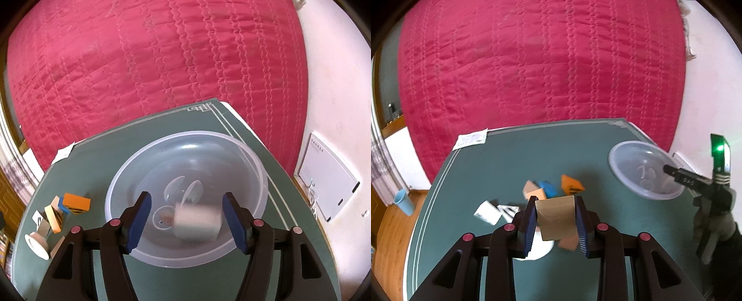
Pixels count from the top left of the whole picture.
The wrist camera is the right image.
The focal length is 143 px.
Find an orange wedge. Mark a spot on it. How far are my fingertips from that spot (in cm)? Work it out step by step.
Where the fingertips would meet: pixel (556, 199), depth ≈ 13.1 cm
Orange wedge: pixel (571, 186), depth ≈ 27.4 cm
Forward = object depth - fingertip depth = 27.4 - 13.1 = 14.3 cm
Right of the fingertips ≈ 2.8 cm
Down from the fingertips ≈ 1.2 cm
Distance = sqrt(forward^2 + right^2 + down^2) = sqrt(14.3^2 + 2.8^2 + 1.2^2) = 14.6 cm
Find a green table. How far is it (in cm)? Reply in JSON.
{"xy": [510, 166], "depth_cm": 36.5}
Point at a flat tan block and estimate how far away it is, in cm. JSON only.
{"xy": [557, 216], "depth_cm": 10.5}
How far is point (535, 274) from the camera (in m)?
0.17
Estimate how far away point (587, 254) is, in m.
0.06
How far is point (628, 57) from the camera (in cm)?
45.2
